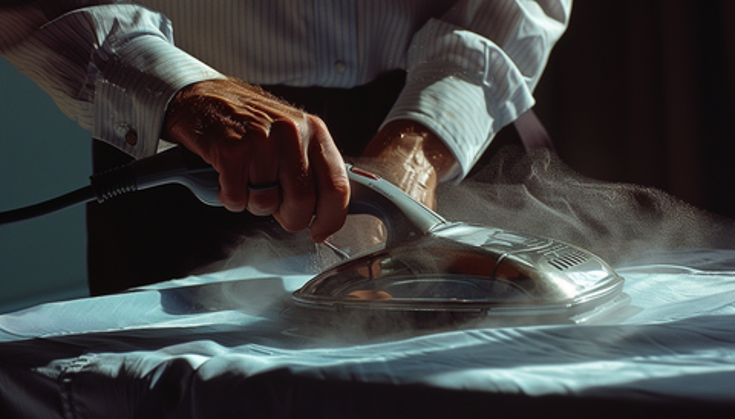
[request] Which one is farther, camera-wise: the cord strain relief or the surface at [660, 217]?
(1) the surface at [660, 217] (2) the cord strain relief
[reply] 1
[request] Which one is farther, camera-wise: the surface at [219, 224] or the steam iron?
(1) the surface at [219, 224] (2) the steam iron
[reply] 1
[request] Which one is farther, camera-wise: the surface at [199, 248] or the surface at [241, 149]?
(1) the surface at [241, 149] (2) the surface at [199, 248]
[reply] 2
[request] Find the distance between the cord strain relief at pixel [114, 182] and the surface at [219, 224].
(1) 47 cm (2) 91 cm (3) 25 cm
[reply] 3
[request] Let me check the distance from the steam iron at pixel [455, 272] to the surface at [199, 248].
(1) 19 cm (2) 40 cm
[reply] 2
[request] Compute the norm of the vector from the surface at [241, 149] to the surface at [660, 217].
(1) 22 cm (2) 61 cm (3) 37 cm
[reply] 3
